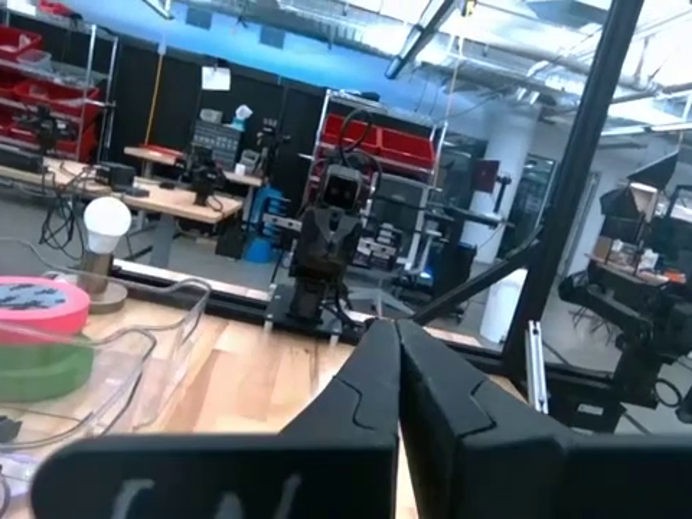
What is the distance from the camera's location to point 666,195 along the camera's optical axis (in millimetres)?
4425

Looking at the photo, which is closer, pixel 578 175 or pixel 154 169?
pixel 578 175

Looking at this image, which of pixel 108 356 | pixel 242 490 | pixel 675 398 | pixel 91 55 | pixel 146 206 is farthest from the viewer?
pixel 91 55

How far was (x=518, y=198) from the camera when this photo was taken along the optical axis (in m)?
3.876

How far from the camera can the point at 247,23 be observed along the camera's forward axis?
4513 mm

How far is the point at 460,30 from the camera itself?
426.0 cm

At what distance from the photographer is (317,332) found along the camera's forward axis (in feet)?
2.452

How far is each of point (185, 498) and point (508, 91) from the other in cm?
493.2

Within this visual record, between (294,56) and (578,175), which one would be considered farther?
(294,56)

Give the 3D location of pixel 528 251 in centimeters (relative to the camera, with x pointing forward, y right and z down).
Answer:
(75.8, 29.9, -1.3)

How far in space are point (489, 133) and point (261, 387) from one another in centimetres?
427.8

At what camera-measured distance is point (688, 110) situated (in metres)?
4.256

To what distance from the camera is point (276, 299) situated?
2.654ft

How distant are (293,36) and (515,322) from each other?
4.478 m

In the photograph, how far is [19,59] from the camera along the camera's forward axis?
13.042 ft

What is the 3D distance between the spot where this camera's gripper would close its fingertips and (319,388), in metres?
0.504

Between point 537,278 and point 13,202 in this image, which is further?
point 13,202

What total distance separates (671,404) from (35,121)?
9.077ft

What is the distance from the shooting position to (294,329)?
2.448ft

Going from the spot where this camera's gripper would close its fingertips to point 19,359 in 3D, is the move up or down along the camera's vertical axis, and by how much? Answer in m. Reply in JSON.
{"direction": "down", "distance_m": 0.071}

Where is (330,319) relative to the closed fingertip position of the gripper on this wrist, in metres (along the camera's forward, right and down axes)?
(0.676, -0.038, 0.080)

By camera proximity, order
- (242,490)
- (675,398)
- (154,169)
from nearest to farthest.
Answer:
(242,490) < (675,398) < (154,169)

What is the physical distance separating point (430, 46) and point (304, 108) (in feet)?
4.475

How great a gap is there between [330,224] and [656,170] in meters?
4.907

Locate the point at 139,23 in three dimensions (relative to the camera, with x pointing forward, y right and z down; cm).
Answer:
(431.6, -190.3, -216.9)

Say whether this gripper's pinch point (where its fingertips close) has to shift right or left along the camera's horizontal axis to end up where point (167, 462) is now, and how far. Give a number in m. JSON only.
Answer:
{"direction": "left", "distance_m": 0.025}

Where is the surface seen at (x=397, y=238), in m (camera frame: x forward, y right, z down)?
(3.553, 0.390, -0.159)
